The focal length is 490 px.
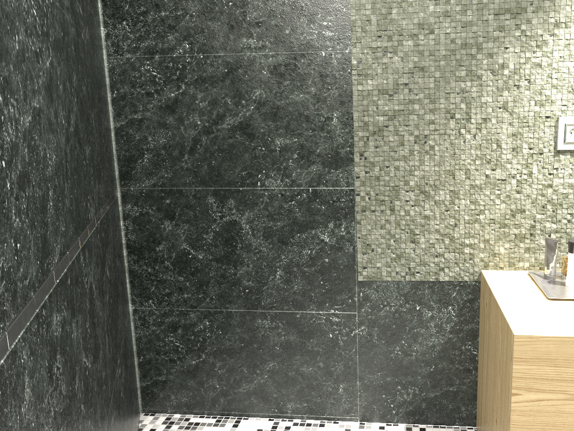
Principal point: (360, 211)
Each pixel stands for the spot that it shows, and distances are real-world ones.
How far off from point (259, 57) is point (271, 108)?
0.21 meters

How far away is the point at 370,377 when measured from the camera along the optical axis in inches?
86.2

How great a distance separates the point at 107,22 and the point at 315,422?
194cm

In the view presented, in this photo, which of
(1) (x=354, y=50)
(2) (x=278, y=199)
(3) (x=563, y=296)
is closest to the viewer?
(3) (x=563, y=296)

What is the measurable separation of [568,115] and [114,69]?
186 centimetres

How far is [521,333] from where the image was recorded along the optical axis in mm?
1434

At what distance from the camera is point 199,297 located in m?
2.20

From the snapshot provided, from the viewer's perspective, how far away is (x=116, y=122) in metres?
2.09

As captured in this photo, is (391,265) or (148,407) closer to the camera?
(391,265)

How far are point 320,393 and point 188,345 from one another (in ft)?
2.11

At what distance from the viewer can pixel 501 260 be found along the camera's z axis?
204 cm

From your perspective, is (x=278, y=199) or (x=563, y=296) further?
(x=278, y=199)

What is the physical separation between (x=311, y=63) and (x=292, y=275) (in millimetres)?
896

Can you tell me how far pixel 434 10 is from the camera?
189 cm

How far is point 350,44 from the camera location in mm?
1944

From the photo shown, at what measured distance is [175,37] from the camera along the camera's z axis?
2.00 meters

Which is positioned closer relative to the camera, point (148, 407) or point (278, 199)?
point (278, 199)

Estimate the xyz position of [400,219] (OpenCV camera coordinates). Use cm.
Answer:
(17, 3, 205)

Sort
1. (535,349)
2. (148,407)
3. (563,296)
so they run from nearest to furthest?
(535,349), (563,296), (148,407)

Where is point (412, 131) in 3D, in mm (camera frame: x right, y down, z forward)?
(210, -324, 1979)

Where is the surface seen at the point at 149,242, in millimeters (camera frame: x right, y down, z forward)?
(-933, 134, 2171)

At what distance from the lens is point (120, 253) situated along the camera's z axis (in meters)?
2.04

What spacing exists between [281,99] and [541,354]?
1.35 meters
